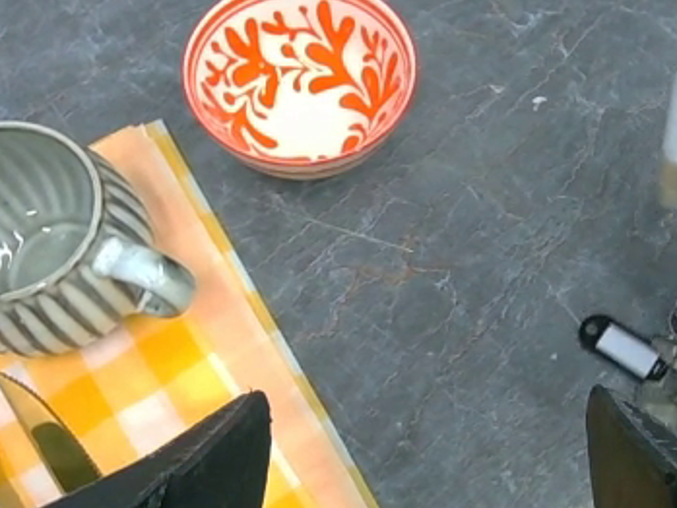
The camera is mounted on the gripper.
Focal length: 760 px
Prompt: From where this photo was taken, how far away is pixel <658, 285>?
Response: 38.5 cm

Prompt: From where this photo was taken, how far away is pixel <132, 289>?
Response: 36.1 cm

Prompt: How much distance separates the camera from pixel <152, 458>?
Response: 11.1 cm

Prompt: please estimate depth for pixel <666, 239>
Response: 39.6 cm

